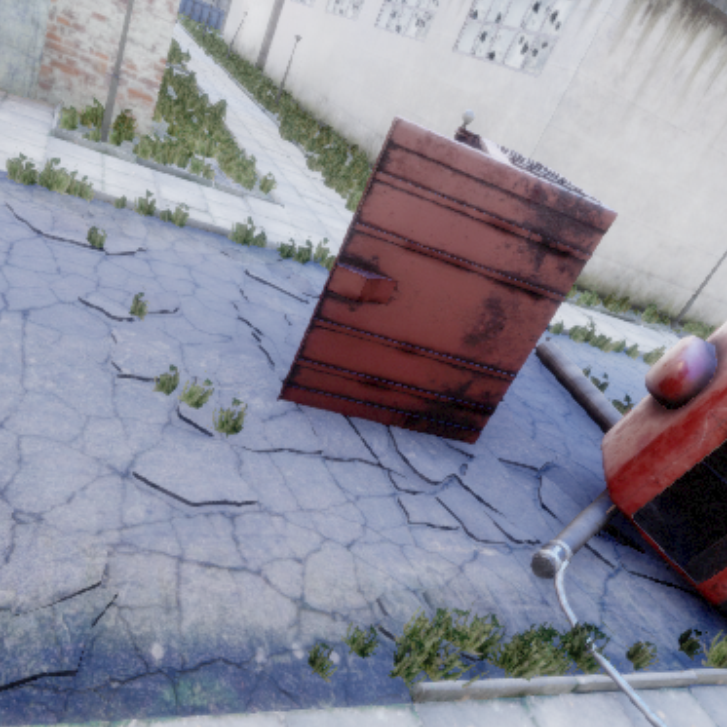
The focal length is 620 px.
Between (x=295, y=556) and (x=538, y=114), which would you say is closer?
(x=295, y=556)

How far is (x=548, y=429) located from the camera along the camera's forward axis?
9.63 meters

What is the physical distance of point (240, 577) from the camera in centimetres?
449

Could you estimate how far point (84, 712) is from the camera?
3.18 m

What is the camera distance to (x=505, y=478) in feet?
24.8

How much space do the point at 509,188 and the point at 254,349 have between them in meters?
3.46

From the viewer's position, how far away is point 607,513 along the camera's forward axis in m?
7.30

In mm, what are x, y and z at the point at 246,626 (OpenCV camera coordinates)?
(-814, 1826, 4129)

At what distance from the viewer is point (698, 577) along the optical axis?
21.9ft

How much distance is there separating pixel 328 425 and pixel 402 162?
9.23ft

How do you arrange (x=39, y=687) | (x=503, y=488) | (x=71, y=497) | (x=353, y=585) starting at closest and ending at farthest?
(x=39, y=687) < (x=71, y=497) < (x=353, y=585) < (x=503, y=488)

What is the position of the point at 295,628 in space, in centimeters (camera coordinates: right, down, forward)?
(-49, 190, 430)

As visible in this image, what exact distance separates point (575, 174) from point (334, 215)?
24.6ft

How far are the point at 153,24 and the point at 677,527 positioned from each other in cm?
1460

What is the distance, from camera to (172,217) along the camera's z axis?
416 inches

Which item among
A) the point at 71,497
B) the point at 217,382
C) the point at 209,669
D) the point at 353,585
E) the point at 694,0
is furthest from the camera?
the point at 694,0

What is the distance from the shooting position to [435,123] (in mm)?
22955

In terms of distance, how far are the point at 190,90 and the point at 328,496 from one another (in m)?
20.5

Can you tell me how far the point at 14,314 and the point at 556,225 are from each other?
566cm

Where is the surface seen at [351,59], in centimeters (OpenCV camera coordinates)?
(-69, -1430, 3089)

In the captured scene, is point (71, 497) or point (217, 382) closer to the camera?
point (71, 497)

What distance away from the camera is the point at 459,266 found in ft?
21.8

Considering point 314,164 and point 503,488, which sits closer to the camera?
point 503,488
